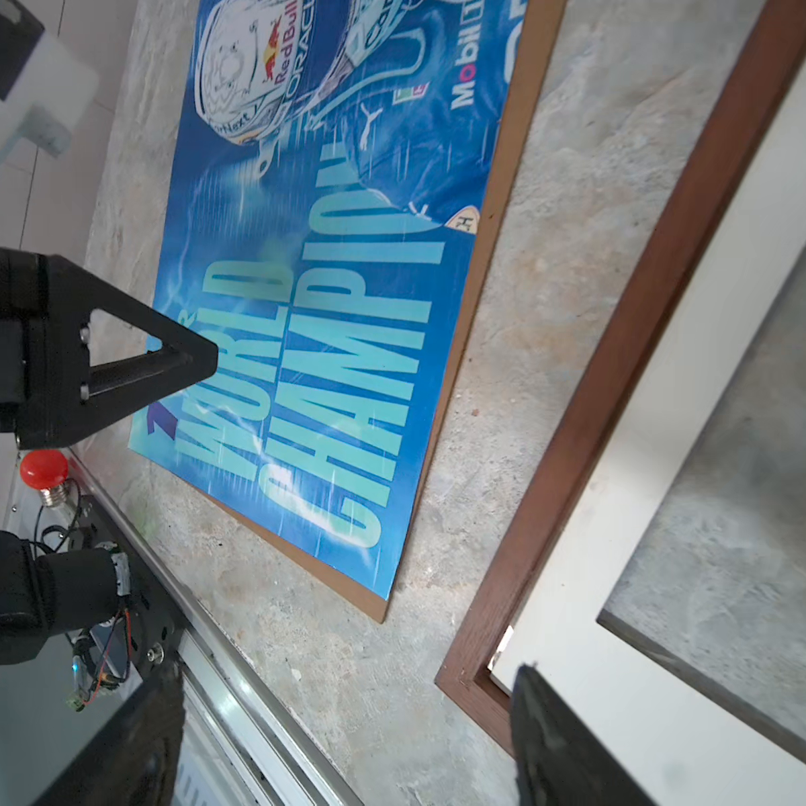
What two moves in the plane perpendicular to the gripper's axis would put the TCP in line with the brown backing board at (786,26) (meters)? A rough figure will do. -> 0.15 m to the right and 0.14 m up.
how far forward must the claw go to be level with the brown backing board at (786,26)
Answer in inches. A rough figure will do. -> About 5 in.
